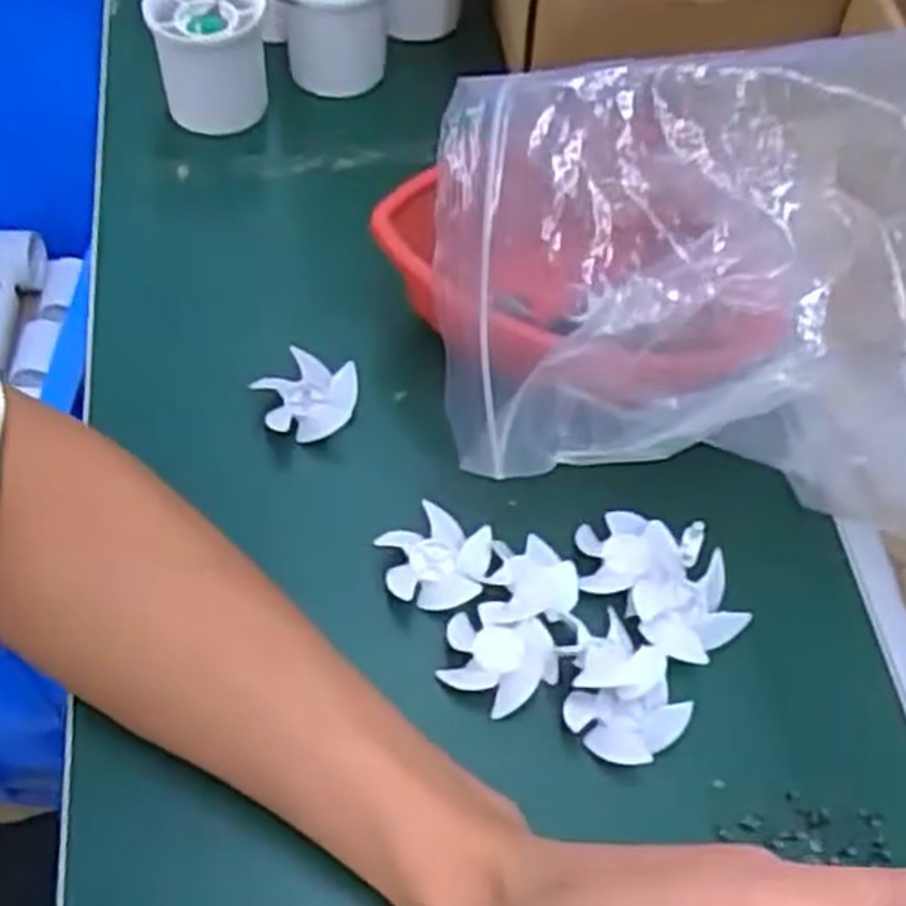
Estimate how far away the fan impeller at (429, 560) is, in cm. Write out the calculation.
Edge pixels: (373, 543), (493, 543)
Real span ~ 4.6 cm
Apparent span = 493 - 373 = 120 px
Focal length ~ 1000 px
Depth = focal length * real span / apparent span = 1000 * 4.6 / 120 = 38.3 cm
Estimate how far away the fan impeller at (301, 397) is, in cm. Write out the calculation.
Edge pixels: (249, 387), (359, 387)
Real span ~ 4.6 cm
Apparent span = 359 - 249 = 110 px
Depth = focal length * real span / apparent span = 1000 * 4.6 / 110 = 41.8 cm
